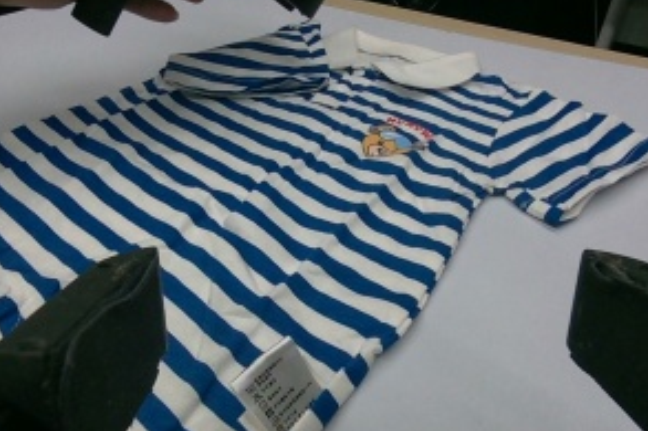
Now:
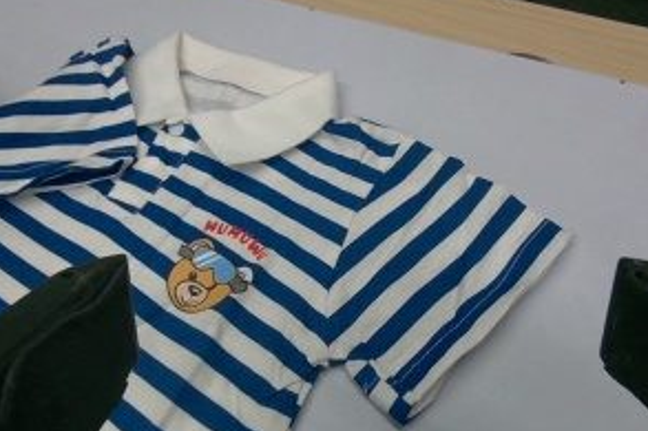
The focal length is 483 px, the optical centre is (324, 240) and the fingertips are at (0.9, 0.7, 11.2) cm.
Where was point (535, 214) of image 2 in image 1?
[642, 134]
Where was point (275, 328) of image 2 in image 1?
[450, 168]
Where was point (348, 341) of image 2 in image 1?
[507, 180]
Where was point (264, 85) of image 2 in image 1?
[422, 58]
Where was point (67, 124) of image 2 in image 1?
[278, 60]
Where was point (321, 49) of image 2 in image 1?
[460, 49]
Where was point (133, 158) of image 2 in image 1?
[327, 83]
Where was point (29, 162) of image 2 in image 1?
[250, 77]
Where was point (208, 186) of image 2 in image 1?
[385, 103]
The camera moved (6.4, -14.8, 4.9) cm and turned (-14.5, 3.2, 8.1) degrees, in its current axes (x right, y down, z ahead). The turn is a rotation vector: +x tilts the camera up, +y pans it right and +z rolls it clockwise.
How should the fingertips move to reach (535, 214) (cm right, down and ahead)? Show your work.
In image 1: (642, 134)
Lens distortion: small
With the camera's turn undone = (642, 134) rotated by (14.5, -3.2, -8.1) degrees = (607, -45)
Parallax in y = -45 - 214 = -259 px
Pixels from centre = -45 - 240 = -285 px
Depth = (focal length * move down - pixels from centre * move ahead) / parallax = (483 * (-14.8) - (-285) * 4.9) / (-259) = (-7148.4 - (-1396.5)) / (-259) = -5751.9 / (-259) = 22.2 cm
Right of the camera = (x - centre x) * depth / focal length = (535 - 324) * 22.2 / 483 = 9.7 cm
Down from the camera = (y - centre y) * depth / focal length = (214 - 240) * 22.2 / 483 = -1.2 cm
From the fingertips = (right, down, depth) - fingertips = (9.7, -1.2, 22.2) - (0.9, 0.7, 11.2) = (8.8, -1.9, 11.0) cm
Between the fingers? no
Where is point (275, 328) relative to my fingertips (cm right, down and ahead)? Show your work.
In image 1: (450, 168)
Lens distortion: small
With the camera's turn undone = (450, 168) rotated by (14.5, -3.2, -8.1) degrees = (409, 21)
Parallax in y = 21 - 328 = -307 px
Pixels from centre = 21 - 240 = -219 px
Depth = (focal length * move down - pixels from centre * move ahead) / parallax = (483 * (-14.8) - (-219) * 4.9) / (-307) = (-7148.4 - (-1073.1)) / (-307) = -6075.3 / (-307) = 19.8 cm
Right of the camera = (x - centre x) * depth / focal length = (275 - 324) * 19.8 / 483 = -2.0 cm
Down from the camera = (y - centre y) * depth / focal length = (328 - 240) * 19.8 / 483 = 3.6 cm
From the fingertips = (right, down, depth) - fingertips = (-2.0, 3.6, 19.8) - (0.9, 0.7, 11.2) = (-2.9, 2.9, 8.6) cm
Between the fingers? no
